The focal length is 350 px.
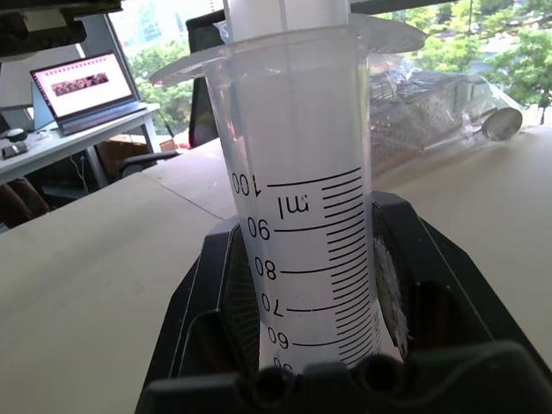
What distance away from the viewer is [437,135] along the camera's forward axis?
41.2cm

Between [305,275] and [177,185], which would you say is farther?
[177,185]

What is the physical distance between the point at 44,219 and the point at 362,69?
1.674 feet

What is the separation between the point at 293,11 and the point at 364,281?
0.202 feet

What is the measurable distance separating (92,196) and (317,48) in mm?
528

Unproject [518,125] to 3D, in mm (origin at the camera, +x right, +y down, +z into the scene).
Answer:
(302, -102, 435)

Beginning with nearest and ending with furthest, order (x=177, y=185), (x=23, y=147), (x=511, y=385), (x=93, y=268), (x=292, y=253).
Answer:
(x=511, y=385) < (x=292, y=253) < (x=93, y=268) < (x=177, y=185) < (x=23, y=147)

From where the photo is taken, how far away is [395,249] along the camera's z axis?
0.069m

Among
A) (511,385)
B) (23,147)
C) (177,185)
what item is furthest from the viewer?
(23,147)

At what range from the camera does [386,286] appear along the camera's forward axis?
77 mm

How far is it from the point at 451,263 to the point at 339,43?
4.8 cm

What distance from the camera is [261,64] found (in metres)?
0.069

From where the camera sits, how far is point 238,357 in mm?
68

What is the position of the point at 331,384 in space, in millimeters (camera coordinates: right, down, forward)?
(9, 30, 59)

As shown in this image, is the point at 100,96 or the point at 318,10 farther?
the point at 100,96

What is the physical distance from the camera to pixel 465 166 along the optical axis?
424mm

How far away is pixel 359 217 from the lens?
0.079 m

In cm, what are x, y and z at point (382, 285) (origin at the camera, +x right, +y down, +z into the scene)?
(2.5, 1.8, 8.2)

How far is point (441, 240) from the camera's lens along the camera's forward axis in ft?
0.228

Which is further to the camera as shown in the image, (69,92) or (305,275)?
(69,92)

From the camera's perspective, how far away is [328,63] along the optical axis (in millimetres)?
69
